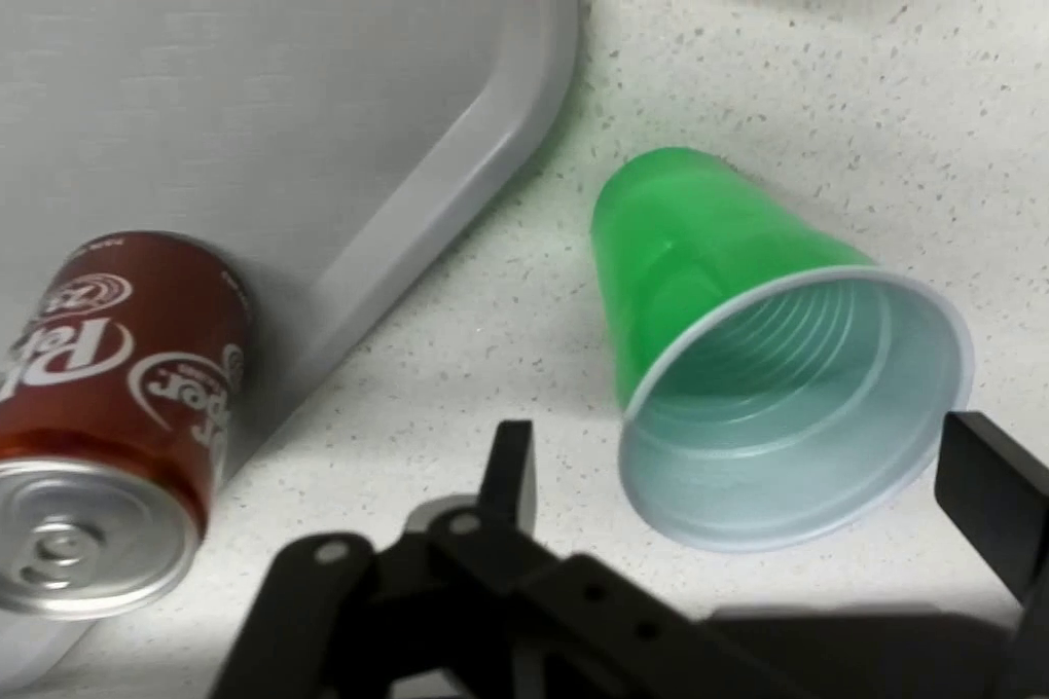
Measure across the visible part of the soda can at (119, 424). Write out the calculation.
True size ≈ 11.3 cm
Opposite edges: (2, 609), (223, 261)
Size in pixels = √((223 − 2)² + (609 − 261)²) = 412 px
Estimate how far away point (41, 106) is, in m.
0.209
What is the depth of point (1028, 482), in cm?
12.4
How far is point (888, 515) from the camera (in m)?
0.418
